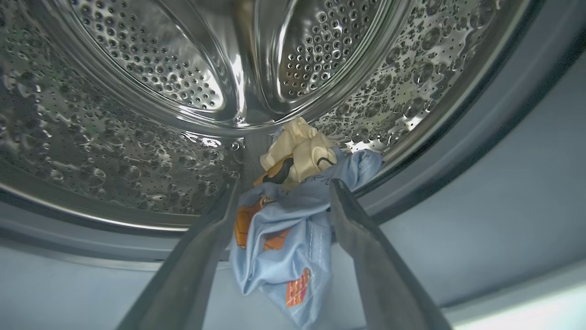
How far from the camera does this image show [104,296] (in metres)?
0.143

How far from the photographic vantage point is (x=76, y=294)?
0.445 feet
